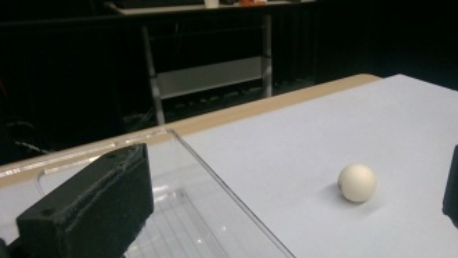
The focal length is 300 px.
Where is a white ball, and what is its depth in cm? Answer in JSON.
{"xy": [357, 179], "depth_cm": 30.7}
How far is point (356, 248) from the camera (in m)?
0.274
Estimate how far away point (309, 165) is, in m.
0.388
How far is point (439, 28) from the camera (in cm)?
93.1
